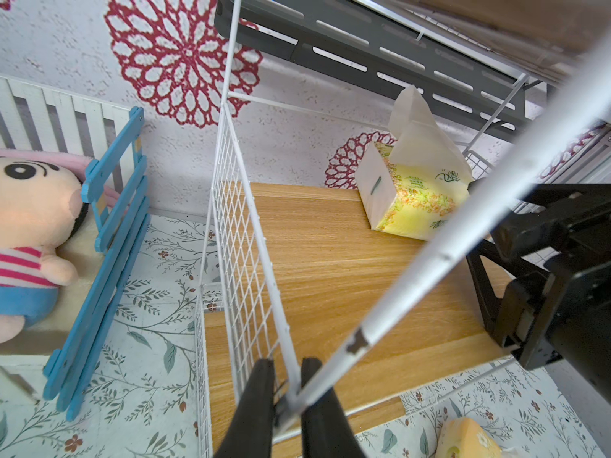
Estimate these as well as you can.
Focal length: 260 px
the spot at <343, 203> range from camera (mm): 262
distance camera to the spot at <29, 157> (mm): 312
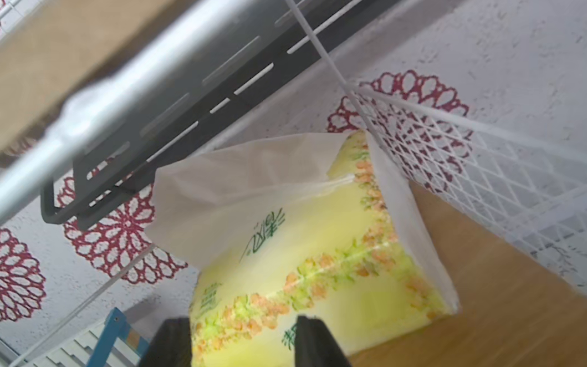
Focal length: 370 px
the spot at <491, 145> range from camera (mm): 472
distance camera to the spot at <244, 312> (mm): 170
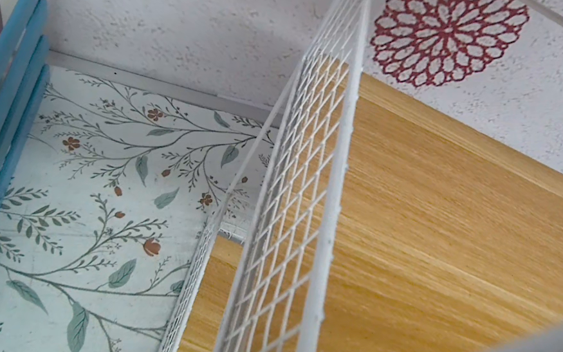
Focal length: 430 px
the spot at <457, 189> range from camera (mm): 212
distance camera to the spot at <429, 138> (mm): 224
